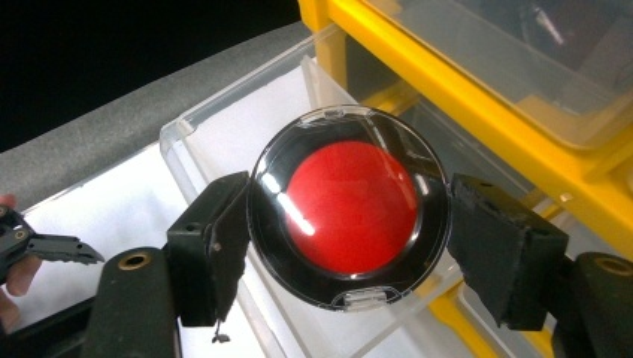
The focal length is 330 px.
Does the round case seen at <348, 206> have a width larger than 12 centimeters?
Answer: No
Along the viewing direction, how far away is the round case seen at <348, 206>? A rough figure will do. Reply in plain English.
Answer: Along the camera's viewing axis, the round case seen at <348, 206> is 8 centimeters out.
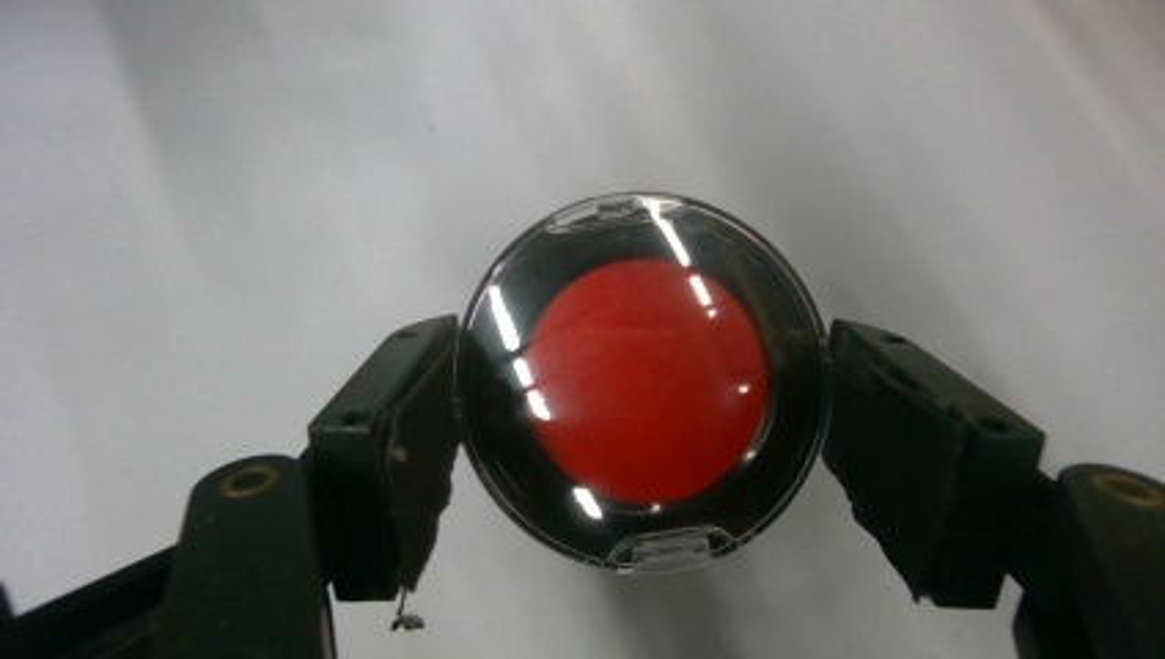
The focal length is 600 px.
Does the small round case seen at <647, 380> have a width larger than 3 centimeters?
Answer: Yes
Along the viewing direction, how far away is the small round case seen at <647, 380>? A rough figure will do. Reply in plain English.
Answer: Along the camera's viewing axis, the small round case seen at <647, 380> is 8 centimeters out.
